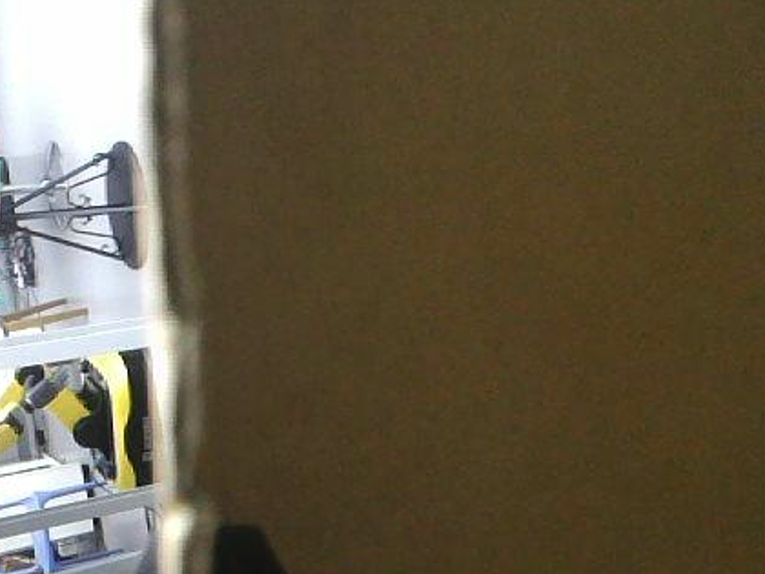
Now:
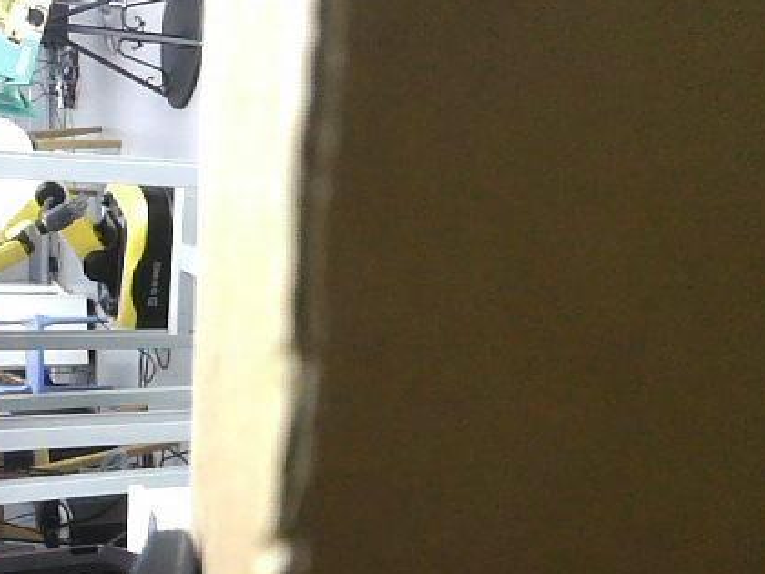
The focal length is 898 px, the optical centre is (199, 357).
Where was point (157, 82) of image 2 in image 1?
[112, 249]
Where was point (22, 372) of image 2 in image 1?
[30, 553]
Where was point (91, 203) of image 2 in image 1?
[71, 373]
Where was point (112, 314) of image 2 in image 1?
[110, 476]
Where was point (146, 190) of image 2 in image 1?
[123, 354]
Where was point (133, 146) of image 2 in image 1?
[100, 311]
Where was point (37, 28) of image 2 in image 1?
out of view
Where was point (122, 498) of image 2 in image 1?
out of view
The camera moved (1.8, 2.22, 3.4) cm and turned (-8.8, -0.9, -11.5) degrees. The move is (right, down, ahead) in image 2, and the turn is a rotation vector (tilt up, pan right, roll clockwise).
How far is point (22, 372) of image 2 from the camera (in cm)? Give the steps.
Match in image 1: (30, 553)
Lens distortion: small
With the camera's turn undone = (30, 553) rotated by (8.8, 0.9, 11.5) degrees = (26, 378)
Shift in y = 378 - 372 = 6 px, too small to triangulate
Depth ≈ 480.8 cm
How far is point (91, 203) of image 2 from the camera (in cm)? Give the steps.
Match in image 1: (71, 373)
Lens distortion: small
With the camera's turn undone = (71, 373) rotated by (8.8, 0.9, 11.5) degrees = (97, 211)
Shift in y = 211 - 203 = 8 px, too small to triangulate
Depth ≈ 353.4 cm
